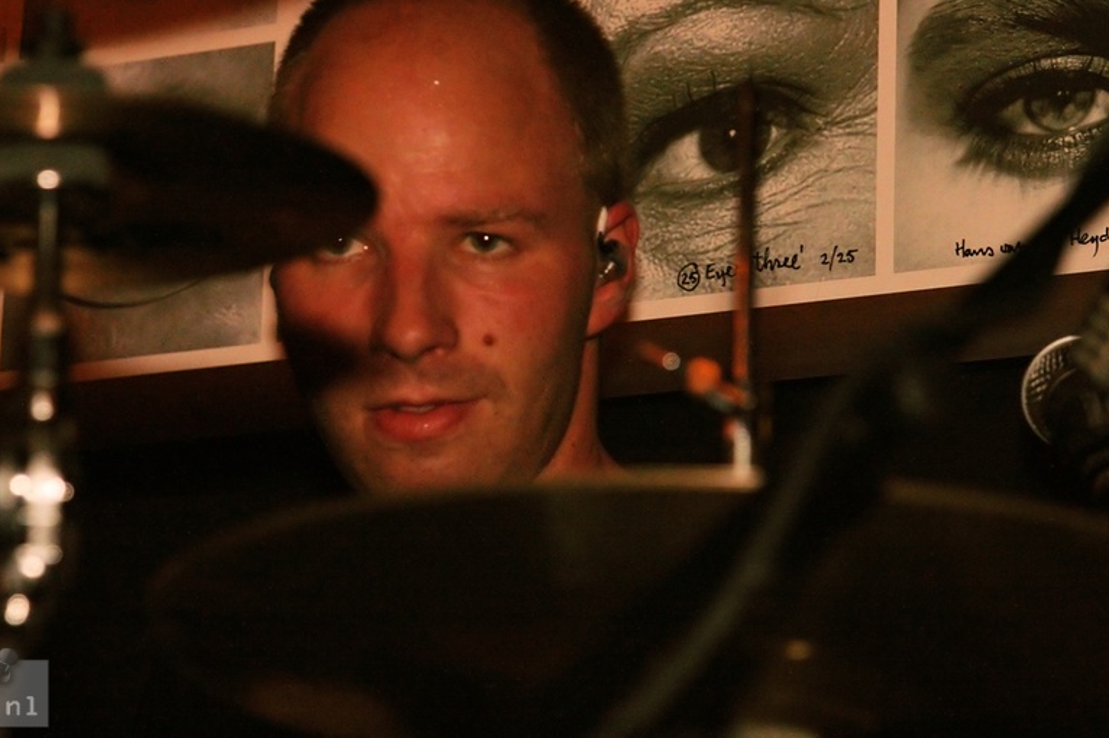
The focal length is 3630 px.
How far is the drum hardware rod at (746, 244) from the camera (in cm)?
117.7
